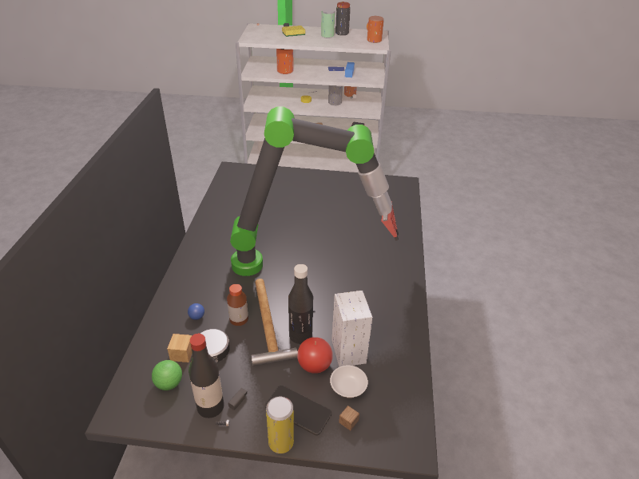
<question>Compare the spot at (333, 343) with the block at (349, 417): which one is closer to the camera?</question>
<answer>block at (349, 417)</answer>
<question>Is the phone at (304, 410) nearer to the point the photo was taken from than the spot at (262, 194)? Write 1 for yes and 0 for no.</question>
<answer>1</answer>
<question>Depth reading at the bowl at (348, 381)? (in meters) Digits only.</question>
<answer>1.20</answer>
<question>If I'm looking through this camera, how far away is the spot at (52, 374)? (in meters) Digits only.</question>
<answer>1.31</answer>
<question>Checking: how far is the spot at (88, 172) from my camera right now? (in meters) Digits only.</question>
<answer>1.39</answer>
